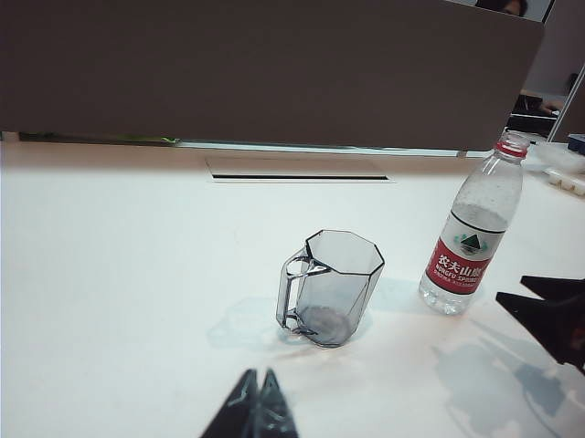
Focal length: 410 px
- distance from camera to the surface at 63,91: 714 millimetres
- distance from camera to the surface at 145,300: 453 millimetres
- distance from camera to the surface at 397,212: 760 millimetres
